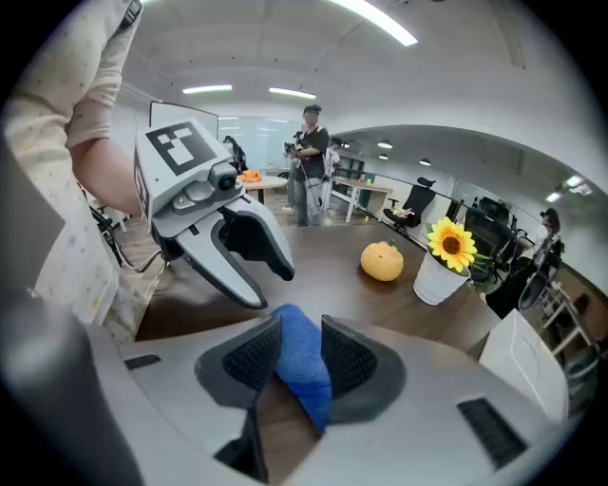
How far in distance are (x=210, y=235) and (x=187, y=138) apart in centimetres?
9.7

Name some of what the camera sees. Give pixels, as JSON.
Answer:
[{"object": "roll", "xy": [302, 365]}]

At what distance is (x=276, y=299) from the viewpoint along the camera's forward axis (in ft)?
0.77

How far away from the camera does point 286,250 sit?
0.524 feet

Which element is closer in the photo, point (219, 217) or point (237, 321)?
point (219, 217)

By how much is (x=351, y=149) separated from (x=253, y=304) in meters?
6.01

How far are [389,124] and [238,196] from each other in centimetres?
383.1

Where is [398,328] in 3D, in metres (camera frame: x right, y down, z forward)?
(0.163, 0.141, 0.200)

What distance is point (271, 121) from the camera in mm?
3565

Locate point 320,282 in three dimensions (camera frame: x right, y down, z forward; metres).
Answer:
(0.035, 0.071, 0.282)

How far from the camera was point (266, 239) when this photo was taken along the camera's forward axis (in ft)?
0.52

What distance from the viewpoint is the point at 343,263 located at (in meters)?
0.35

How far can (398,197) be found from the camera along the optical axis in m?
2.36

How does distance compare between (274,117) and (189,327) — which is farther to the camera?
(274,117)

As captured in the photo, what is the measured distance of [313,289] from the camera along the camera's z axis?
265 mm

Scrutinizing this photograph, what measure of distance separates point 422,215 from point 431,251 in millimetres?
2550

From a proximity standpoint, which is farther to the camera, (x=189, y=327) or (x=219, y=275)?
(x=189, y=327)

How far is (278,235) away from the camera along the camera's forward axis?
0.16m
